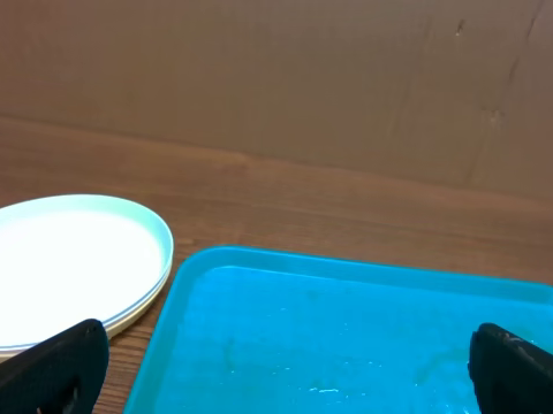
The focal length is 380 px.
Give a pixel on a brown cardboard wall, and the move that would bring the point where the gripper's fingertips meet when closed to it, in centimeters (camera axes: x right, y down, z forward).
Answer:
(322, 79), offset (6.5, -22.2, 45.6)

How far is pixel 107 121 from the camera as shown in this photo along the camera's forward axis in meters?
0.595

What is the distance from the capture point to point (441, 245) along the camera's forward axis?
0.449 meters

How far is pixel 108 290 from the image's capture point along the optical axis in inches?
12.23

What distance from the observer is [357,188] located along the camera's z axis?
552 mm

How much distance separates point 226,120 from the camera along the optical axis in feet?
1.926

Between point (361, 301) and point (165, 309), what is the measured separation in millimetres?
173

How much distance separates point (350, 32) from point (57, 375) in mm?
544

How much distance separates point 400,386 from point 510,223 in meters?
0.372

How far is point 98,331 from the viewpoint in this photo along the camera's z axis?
0.304ft

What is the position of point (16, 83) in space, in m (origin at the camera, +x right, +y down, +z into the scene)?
(-0.391, -0.187, 0.573)

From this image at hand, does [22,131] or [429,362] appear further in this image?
[22,131]

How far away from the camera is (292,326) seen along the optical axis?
1.011ft

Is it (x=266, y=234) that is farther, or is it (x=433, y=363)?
(x=266, y=234)

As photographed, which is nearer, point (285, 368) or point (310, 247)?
point (285, 368)

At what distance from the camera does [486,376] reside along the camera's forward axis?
87 millimetres

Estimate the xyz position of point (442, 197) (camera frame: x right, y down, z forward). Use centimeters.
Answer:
(25.8, -1.5, 56.9)

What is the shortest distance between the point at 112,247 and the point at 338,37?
1.328 feet
